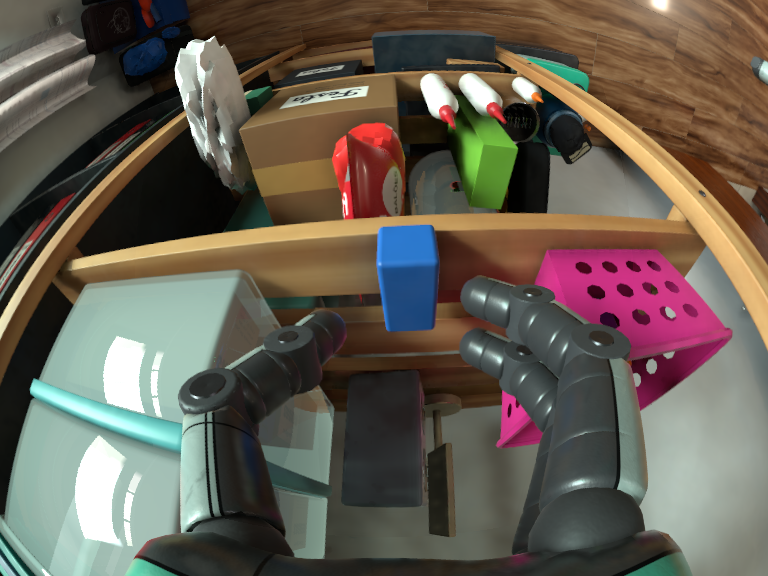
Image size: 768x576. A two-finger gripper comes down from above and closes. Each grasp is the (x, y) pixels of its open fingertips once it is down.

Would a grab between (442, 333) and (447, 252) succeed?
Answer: No

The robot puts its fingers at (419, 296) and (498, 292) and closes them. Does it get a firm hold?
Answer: No

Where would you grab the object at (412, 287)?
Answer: [[364, 272], [453, 268]]

